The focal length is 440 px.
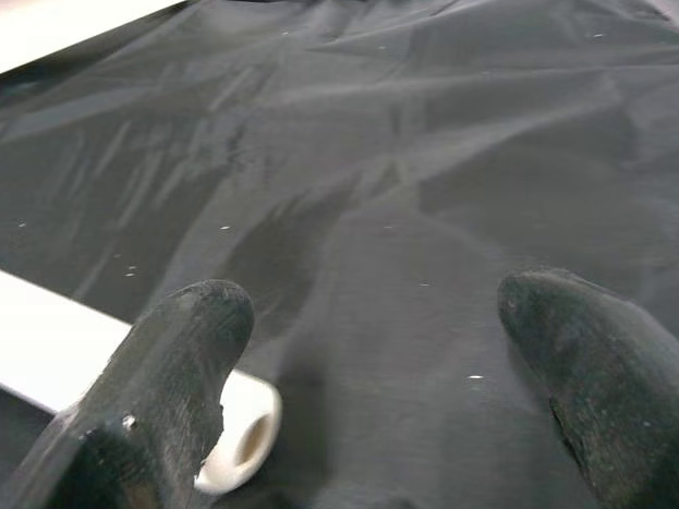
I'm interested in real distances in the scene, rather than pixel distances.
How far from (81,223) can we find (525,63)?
283 mm

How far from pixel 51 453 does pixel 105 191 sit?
19.6 cm

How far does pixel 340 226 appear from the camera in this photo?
18.1 cm

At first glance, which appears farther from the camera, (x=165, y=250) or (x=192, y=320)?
(x=165, y=250)

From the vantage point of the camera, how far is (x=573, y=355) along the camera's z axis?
7.7cm

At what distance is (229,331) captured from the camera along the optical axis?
8.6 cm

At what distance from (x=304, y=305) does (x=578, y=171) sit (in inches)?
5.36

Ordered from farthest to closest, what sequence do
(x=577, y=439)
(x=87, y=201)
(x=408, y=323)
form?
1. (x=87, y=201)
2. (x=408, y=323)
3. (x=577, y=439)

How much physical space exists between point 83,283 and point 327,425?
0.374ft

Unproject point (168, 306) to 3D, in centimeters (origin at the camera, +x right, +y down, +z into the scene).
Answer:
(-3.1, 0.9, 7.9)

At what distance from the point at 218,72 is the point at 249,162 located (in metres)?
0.149

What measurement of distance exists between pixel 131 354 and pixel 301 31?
39.2 cm

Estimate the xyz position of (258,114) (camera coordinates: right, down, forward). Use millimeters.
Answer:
(-50, -86, 269)

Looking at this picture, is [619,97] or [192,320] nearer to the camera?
[192,320]

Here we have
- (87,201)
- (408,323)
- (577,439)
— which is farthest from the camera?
(87,201)

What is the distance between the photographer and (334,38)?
370 millimetres

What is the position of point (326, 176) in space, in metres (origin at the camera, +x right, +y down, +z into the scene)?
(-0.006, -0.038, 0.210)

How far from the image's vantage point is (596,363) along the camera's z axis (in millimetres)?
71

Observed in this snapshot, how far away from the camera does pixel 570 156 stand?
0.203 meters

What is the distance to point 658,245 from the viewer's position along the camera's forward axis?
6.07 inches

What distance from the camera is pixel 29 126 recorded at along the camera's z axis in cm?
29.3

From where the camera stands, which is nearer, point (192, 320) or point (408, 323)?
point (192, 320)

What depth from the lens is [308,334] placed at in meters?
0.144
